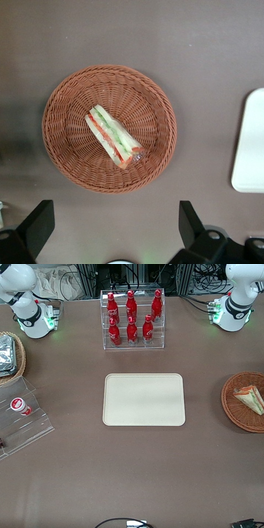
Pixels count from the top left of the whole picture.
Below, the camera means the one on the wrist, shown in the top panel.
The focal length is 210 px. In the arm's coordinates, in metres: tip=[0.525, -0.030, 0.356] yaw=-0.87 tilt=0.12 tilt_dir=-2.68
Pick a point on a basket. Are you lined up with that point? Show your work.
Basket: pixel (61, 110)
Where the gripper would land: (131, 117)
Offset right in the picture: about -0.156 m
Offset up in the picture: about 0.019 m
Picture right, in the arm's axes = (cos(yaw), sin(yaw)) = (cos(-0.87), sin(-0.87)) = (0.645, -0.764)
Picture up, in the arm's axes = (-sin(yaw), cos(yaw)) = (0.764, 0.645)
Move = offset right * picture right + offset up * picture up = -0.156 * (0.645, -0.764) + 0.019 * (0.764, 0.645) = (-0.086, 0.131) m
Goal = tip + move = (0.525, -0.030) + (-0.086, 0.131) = (0.439, 0.101) m
Length of the move = sqrt((-0.086)^2 + 0.131^2) = 0.157 m
Lined up (within 0.02 m)? 0.157 >= 0.02, so no
